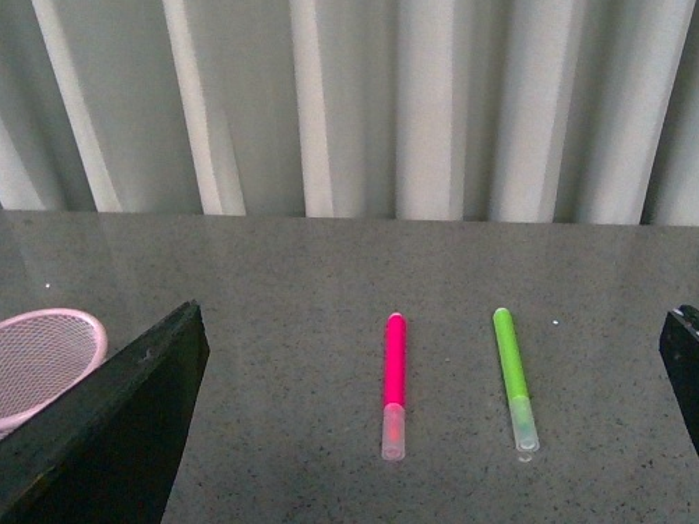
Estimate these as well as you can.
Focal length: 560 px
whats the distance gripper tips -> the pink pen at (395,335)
about 375 millimetres
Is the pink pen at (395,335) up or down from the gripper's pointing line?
down
